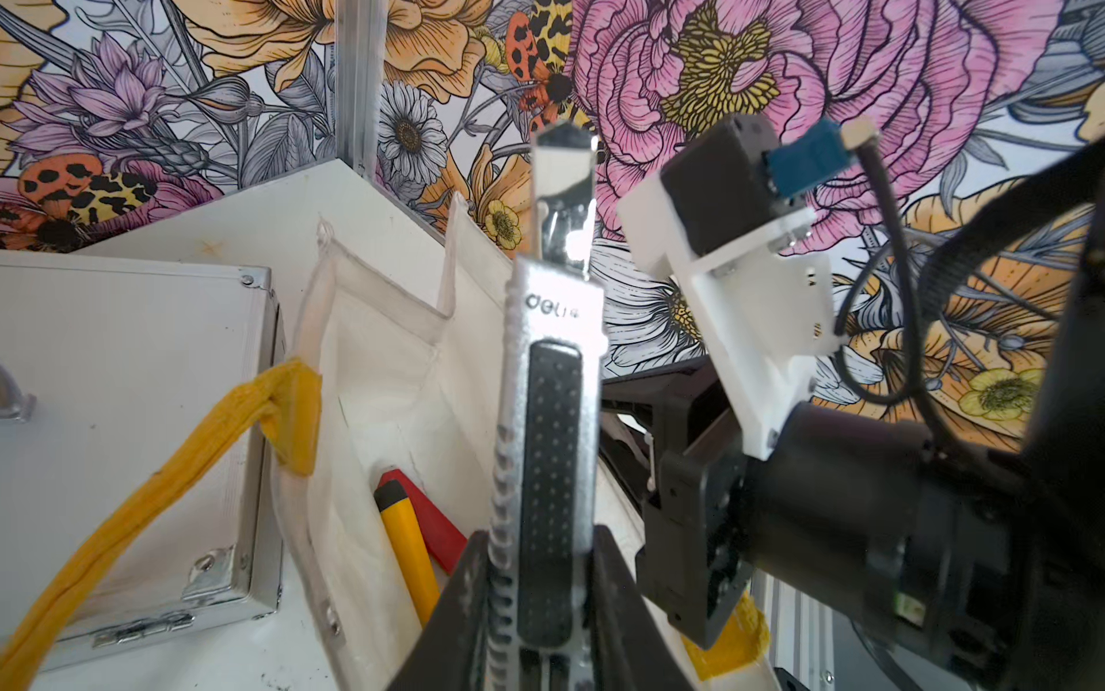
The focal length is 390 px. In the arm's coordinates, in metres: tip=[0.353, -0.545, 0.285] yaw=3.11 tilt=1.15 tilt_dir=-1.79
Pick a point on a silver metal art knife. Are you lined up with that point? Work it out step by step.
Silver metal art knife: at (553, 417)
Where the gripper would land if lowered vertically: (541, 554)
Offset right in the picture ≈ -0.011 m (measured in the arm's xy plane; from this camera angle, the point appears right of the landing spot)
Offset up in the picture ≈ 0.019 m
Picture right, in the arm's axes = (cos(yaw), sin(yaw)) = (cos(3.11), sin(3.11)) = (-1.000, 0.032)
Picture up, in the arm's axes = (-sin(yaw), cos(yaw)) = (-0.032, -1.000)
Move = offset right × picture right + offset up × picture up = -0.011 × (-1.000, 0.032) + 0.019 × (-0.032, -1.000) = (0.010, -0.019) m
New position = tip + move = (0.353, -0.545) + (0.010, -0.019) = (0.363, -0.564) m
Length of the move = √(0.010² + (-0.019)²) = 0.021 m
Lined up (within 0.02 m)? 0.021 ≥ 0.02, so no
